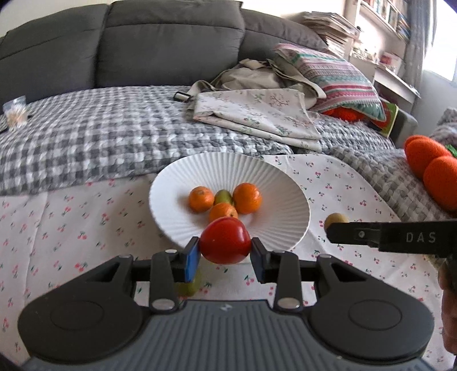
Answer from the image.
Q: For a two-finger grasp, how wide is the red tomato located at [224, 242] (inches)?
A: approximately 1.3 in
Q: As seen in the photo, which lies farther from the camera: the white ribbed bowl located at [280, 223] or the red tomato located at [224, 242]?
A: the white ribbed bowl
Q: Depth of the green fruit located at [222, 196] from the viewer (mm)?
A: approximately 291 mm
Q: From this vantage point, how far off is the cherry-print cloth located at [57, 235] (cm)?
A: approximately 22.4 cm
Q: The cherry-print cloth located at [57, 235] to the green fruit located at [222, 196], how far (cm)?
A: approximately 24.6 cm
